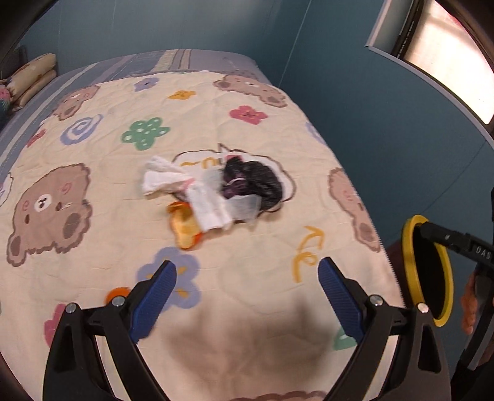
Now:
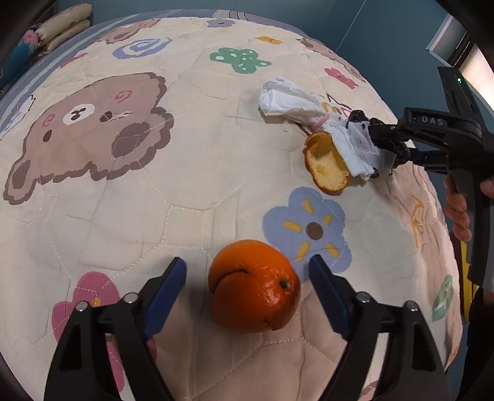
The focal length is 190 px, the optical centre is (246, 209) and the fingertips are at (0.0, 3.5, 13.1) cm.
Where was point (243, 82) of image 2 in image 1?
[139, 161]
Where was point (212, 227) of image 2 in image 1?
[111, 278]
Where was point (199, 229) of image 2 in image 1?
[105, 280]
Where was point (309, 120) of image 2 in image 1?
[177, 188]
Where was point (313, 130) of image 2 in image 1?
[182, 195]
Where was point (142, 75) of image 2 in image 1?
[77, 166]
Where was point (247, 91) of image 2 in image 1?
[139, 171]
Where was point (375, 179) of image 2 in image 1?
[248, 224]
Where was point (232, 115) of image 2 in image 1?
[126, 197]
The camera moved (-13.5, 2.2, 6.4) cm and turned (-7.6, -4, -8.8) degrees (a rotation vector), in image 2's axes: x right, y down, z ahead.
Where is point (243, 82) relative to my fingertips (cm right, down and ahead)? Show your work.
Same point in image 1: (139, 161)
Lens distortion: too large to triangulate
Estimated depth ≈ 20.0 cm
Right of the camera ≈ -0.5 cm
Down from the camera ≈ -16.0 cm
From the fingertips = (right, down, depth) - fingertips = (-0.5, -16.0, 20.0) - (0.0, 3.5, 13.1) = (-0.5, -19.5, 6.9) cm
Is that point where the fingertips would close? no
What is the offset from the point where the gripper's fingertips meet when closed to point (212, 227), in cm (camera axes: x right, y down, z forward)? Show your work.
Same point in image 1: (111, 278)
Lens distortion: too large to triangulate
Estimated depth ≈ 12.4 cm
Right of the camera = (x - centre x) × depth / focal length = (212 - 246) × 12.4 / 190 = -2.2 cm
Down from the camera = (y - centre y) × depth / focal length = (227 - 209) × 12.4 / 190 = 1.2 cm
From the fingertips = (right, down, depth) - fingertips = (-2.2, 1.2, 12.4) - (0.0, 3.5, 13.1) = (-2.2, -2.3, -0.7) cm
Is that point where the fingertips would close? no
